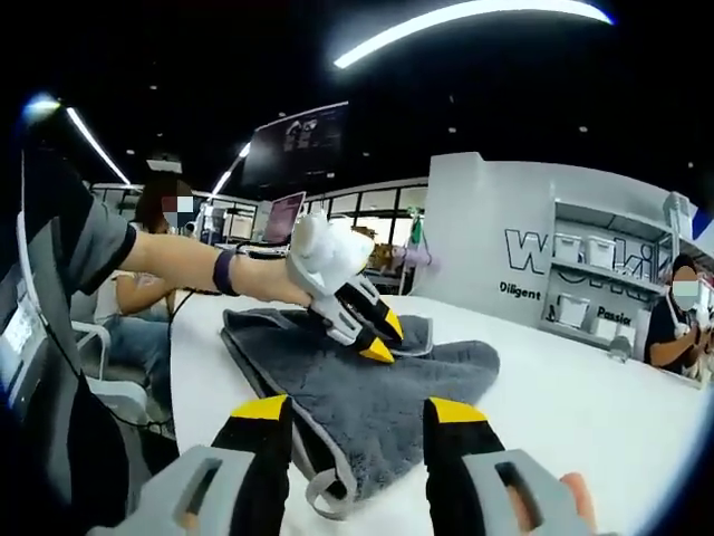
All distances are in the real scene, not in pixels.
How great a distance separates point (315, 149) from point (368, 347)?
32.05 inches

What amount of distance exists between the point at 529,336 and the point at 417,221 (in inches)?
93.67

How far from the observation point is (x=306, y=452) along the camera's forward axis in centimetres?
13.3

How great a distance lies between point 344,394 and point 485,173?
11.045ft

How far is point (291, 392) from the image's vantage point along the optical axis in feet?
0.62

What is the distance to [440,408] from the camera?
90 mm

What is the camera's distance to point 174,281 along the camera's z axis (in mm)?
266

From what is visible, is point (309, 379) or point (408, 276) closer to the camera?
point (309, 379)

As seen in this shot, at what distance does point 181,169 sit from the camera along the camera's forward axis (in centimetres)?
392.2

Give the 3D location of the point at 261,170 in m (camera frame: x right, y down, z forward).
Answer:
(-0.451, -0.546, 0.932)

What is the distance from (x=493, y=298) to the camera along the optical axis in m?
2.62

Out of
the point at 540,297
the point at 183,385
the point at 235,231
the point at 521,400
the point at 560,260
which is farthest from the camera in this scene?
the point at 235,231

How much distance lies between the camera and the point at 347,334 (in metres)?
0.27

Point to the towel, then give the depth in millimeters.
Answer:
[367, 395], 214 millimeters

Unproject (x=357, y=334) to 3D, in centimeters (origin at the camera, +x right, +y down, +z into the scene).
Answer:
(-0.1, 5.7, 28.5)

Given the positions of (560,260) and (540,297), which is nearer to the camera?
(560,260)

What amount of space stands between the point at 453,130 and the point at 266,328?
321.8cm

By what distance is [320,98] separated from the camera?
2144 mm
